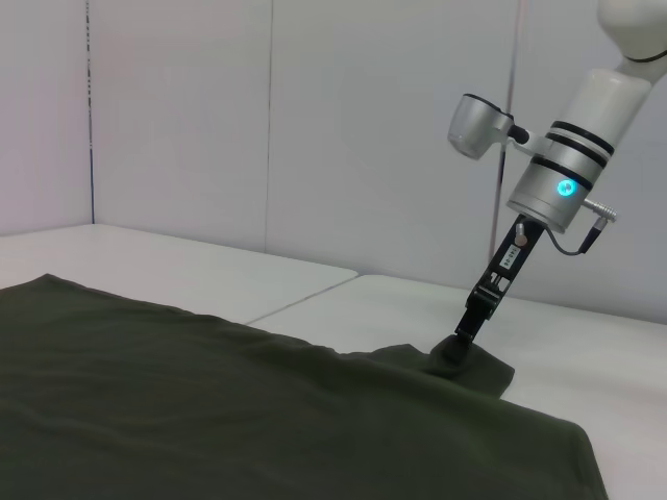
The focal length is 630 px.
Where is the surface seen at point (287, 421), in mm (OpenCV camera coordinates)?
(-30, 128, 487)

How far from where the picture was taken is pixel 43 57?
3.497ft

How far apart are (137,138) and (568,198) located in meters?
0.816

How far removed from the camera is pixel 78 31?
111.4 cm

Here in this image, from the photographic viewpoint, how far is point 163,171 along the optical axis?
3.680 feet

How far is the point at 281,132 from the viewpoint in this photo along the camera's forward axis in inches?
39.41

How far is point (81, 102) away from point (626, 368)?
38.22 inches

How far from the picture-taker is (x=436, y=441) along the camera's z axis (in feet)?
1.529

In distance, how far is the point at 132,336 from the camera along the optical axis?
64.2 centimetres

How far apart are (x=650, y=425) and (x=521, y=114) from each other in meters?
0.455

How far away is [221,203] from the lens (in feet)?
3.551

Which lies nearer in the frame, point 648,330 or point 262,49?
point 648,330

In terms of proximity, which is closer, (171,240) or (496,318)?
(496,318)

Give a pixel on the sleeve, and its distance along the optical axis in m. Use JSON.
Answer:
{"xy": [474, 368], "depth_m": 0.604}

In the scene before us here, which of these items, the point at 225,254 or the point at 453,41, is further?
the point at 225,254

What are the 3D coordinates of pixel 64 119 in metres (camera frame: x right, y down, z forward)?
(-0.457, -0.236, 1.118)

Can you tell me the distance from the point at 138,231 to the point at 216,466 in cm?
80.2

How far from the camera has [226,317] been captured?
728mm
